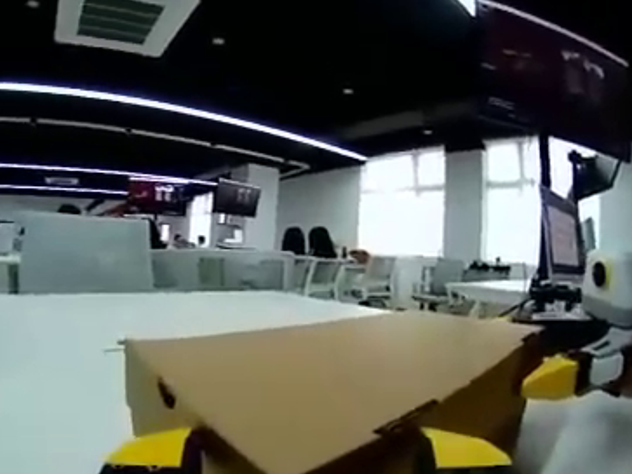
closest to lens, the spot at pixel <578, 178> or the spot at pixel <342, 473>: The spot at pixel <342, 473>
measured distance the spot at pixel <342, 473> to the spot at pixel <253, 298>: 103 centimetres
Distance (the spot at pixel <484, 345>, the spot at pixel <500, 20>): 95 centimetres
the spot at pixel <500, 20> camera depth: 77 centimetres
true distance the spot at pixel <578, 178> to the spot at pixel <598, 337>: 164 centimetres
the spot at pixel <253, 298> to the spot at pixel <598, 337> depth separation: 83 centimetres
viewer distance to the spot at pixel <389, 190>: 575 centimetres
